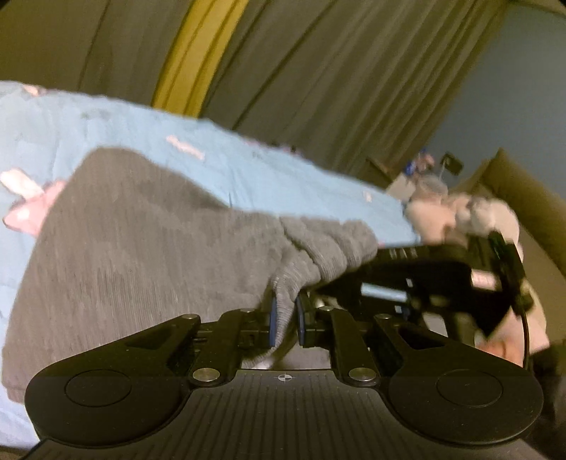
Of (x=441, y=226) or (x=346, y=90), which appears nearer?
(x=441, y=226)

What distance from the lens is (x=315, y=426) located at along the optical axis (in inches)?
1.72

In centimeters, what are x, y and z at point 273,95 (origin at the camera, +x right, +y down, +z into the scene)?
(-6.0, -70.0, 121.2)

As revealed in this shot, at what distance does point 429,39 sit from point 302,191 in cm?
145.9

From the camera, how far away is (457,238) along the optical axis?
0.608 m

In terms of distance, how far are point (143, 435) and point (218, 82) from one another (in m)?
1.325

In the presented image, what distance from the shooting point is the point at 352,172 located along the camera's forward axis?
1.600 meters

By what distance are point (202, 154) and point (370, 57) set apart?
1.224 m

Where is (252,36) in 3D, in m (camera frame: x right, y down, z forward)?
(-0.152, -0.913, 0.974)

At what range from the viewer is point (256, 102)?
1.212m

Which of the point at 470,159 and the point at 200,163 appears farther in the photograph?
the point at 470,159

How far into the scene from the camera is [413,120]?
142.8 centimetres

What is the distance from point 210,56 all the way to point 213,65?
4.6cm

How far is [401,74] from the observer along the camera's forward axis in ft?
4.012

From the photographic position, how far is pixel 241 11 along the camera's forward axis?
82.9 cm

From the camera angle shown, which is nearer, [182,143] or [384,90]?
[182,143]

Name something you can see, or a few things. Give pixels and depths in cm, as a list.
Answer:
- blue bedsheet (248, 165): 51.5 cm

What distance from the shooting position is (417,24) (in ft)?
3.317
